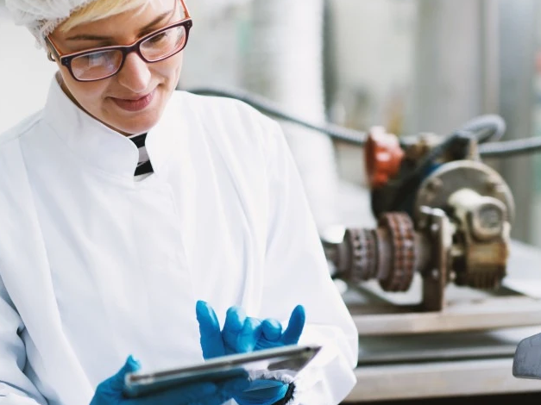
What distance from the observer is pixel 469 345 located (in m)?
1.61

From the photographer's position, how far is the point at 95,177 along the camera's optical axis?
1.07 meters

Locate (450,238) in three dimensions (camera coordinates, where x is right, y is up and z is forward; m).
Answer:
(0.27, -0.05, 1.55)

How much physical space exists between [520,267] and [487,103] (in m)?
1.19

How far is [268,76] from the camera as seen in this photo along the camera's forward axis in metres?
3.42

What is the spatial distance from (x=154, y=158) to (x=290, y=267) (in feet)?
0.65

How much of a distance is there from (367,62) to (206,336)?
6.03 metres

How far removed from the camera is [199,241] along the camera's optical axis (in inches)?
43.4

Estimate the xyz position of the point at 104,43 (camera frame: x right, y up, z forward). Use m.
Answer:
(-0.17, 0.16, 1.00)

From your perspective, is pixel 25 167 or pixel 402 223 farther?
pixel 402 223

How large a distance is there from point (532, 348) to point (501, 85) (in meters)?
2.30

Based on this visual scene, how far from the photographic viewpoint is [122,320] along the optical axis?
104 cm

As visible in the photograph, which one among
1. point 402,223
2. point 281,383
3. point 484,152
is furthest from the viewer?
point 484,152

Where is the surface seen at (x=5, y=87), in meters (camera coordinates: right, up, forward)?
(-0.71, 0.31, 2.68)

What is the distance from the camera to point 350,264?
61.2 inches

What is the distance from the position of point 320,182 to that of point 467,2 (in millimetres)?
715

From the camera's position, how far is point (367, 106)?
21.0ft

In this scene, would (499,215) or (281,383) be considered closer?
(281,383)

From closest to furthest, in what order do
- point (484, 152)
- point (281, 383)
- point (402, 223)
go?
point (281, 383) → point (402, 223) → point (484, 152)

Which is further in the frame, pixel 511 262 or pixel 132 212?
pixel 511 262

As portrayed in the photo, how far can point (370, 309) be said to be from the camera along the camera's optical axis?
5.36ft

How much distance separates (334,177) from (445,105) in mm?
495

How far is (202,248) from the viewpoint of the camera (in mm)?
1101
